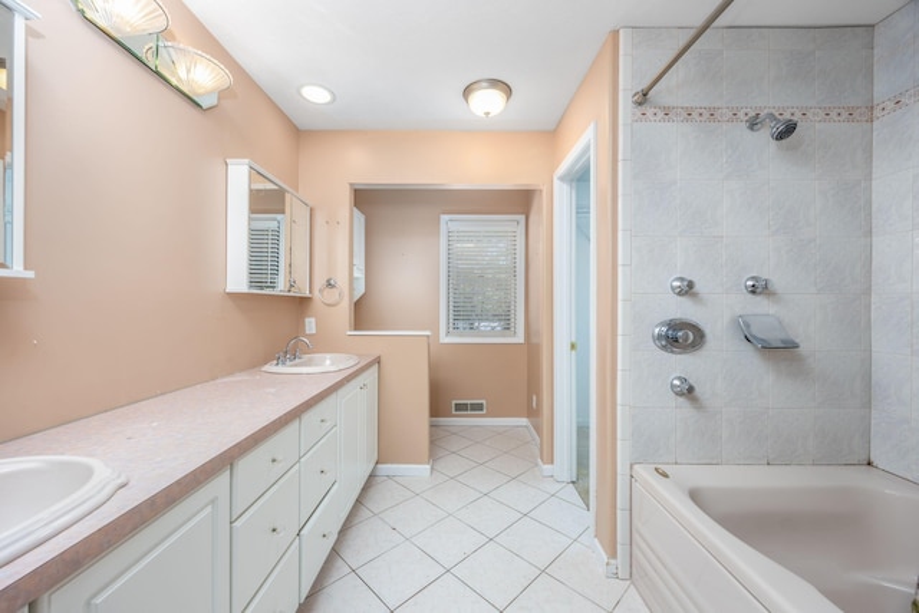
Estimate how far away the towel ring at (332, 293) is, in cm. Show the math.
Endpoints: (331, 277), (331, 306)
Actual size: about 20.5 cm
Apparent size = 306 - 277 = 29 px
Focal length: about 340 px
Distance = focal length * actual size / apparent size = 340 * 20.5 / 29 = 240.3 cm
